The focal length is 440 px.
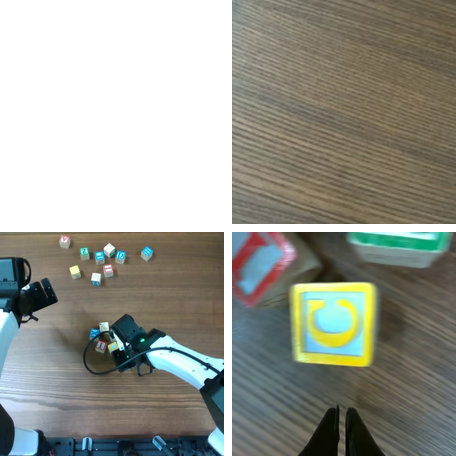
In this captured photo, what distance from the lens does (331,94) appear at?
251 millimetres

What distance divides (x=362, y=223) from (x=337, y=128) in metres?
0.055

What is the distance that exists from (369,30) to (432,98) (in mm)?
55

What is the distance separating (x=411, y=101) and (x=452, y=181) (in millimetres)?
54

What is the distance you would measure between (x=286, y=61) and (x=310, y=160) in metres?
0.057

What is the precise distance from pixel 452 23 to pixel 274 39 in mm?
106

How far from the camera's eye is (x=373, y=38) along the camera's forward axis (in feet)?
0.830

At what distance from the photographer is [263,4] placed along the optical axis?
0.814 feet

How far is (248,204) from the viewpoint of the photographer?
0.808ft

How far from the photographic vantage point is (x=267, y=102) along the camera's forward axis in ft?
0.812

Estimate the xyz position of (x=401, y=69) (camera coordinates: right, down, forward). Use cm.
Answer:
(3.4, -2.5, 25.4)

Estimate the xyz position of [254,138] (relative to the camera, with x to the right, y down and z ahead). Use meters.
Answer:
(-0.048, 0.014, 0.247)

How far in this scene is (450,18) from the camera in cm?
25.7

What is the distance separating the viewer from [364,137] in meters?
0.252

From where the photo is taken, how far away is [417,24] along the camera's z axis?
0.839 feet

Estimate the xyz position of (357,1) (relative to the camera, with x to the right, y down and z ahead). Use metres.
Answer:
(0.008, -0.065, 0.252)

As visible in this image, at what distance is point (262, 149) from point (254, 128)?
0.49 inches

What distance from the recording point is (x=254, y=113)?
24.7cm
